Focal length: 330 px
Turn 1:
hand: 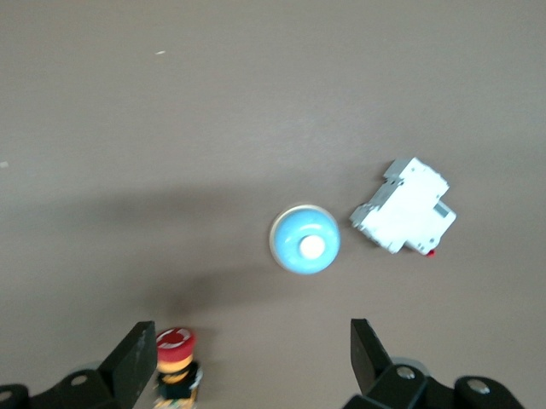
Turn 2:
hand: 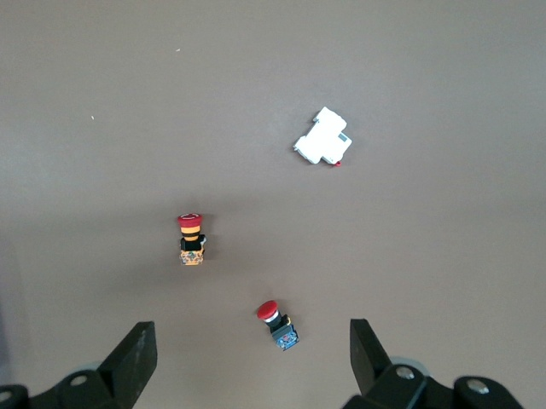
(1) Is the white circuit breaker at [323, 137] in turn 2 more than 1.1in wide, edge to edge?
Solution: yes
